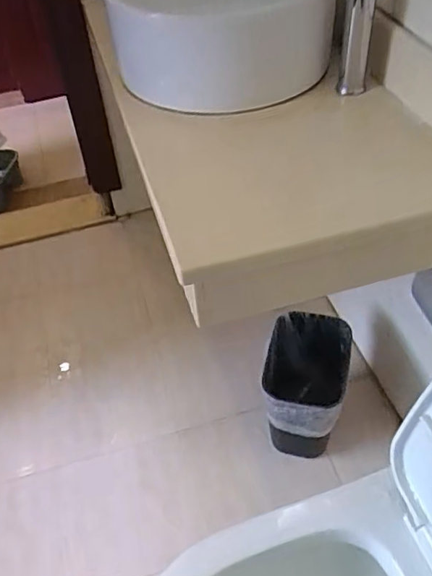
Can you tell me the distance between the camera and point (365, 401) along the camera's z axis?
1.36 metres

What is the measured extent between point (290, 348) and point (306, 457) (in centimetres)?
24.4

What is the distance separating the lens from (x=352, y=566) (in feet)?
2.72

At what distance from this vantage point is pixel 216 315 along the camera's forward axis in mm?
834

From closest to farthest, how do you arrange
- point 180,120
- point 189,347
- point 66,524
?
point 180,120
point 66,524
point 189,347

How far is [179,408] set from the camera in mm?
1368

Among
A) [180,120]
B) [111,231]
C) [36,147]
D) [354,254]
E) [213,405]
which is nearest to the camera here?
[354,254]

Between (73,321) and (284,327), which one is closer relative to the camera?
(284,327)

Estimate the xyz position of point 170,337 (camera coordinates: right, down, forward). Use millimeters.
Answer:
(-126, 136, 1540)

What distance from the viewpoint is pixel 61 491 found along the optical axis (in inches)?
49.39

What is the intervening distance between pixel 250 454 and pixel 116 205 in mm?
975

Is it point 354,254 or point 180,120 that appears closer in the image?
point 354,254

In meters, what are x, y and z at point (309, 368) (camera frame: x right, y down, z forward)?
(0.206, 0.179, 1.232)

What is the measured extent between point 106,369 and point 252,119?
807 millimetres

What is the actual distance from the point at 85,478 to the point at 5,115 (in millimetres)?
1719

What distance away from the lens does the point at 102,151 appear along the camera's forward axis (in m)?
1.67

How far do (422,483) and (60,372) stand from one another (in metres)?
1.05

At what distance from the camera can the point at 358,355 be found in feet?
4.55

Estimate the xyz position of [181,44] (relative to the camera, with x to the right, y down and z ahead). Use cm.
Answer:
(-6.5, -45.8, 106.2)

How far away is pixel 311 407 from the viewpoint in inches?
41.67

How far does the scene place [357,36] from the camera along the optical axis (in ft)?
3.30

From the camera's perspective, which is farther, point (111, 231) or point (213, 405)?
point (111, 231)

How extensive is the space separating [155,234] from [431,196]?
1.14 m
